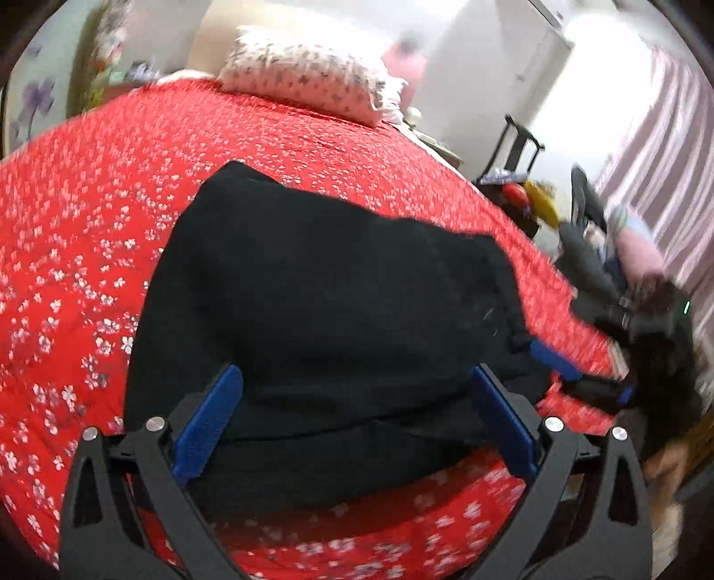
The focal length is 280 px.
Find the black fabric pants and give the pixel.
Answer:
[330,313]

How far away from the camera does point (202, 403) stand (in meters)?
0.08

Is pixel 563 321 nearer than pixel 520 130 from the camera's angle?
Yes

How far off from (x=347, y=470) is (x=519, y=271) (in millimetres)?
513

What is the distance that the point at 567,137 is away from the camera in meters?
1.50

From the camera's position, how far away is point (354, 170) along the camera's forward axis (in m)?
0.50

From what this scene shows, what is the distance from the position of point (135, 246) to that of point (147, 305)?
9.0 centimetres

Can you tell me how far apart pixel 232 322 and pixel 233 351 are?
1.5 cm

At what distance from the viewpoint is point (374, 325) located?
0.15 meters

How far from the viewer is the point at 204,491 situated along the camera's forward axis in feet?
0.27

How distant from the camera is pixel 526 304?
0.36 meters

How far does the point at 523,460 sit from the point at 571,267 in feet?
4.48

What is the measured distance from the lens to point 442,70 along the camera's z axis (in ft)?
4.70

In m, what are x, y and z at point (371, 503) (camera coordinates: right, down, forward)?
(0.008, 0.108, 0.110)

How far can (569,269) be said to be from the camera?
1.02 meters

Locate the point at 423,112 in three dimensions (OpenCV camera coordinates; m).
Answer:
(0.495, -1.324, 1.654)

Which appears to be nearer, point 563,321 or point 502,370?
point 502,370

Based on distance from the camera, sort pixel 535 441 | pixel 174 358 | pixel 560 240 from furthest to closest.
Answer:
pixel 560 240 → pixel 174 358 → pixel 535 441

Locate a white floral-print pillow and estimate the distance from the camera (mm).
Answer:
(308,76), 802 mm
